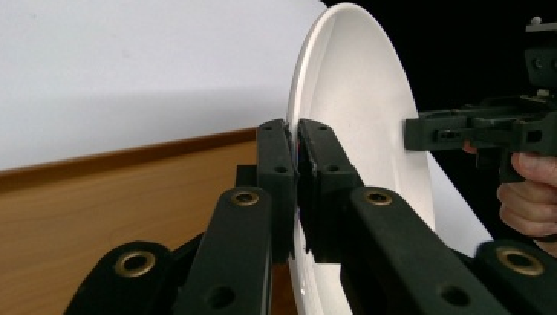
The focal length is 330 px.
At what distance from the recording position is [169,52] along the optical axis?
11.16 inches

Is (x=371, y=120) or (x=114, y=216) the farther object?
(x=371, y=120)

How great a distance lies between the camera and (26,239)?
0.157 meters

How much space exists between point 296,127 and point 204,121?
171 millimetres

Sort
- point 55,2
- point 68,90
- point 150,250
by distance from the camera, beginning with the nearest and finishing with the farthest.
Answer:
1. point 150,250
2. point 68,90
3. point 55,2

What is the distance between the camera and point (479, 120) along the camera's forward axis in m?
0.225

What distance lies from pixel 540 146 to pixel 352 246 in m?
0.200

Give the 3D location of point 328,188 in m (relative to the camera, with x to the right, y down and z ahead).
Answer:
(0.012, 0.008, 0.083)

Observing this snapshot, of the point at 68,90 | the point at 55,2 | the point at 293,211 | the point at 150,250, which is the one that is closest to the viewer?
the point at 150,250

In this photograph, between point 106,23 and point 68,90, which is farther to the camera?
point 106,23

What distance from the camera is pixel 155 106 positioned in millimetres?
248

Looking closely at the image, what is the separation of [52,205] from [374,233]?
174 millimetres

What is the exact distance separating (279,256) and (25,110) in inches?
7.45

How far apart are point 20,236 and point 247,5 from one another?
35.6cm

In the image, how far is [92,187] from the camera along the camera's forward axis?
187 mm

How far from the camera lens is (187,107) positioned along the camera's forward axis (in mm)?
267

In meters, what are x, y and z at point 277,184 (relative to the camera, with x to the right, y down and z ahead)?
(0.000, 0.007, 0.083)

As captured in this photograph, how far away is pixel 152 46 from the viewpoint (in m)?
0.275

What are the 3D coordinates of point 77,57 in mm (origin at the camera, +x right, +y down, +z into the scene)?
(-143, -71, 227)

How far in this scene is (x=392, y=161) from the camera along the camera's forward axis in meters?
0.243

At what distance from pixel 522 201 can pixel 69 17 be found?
0.365m

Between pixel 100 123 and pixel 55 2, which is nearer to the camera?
pixel 100 123

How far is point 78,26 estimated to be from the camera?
9.52 inches
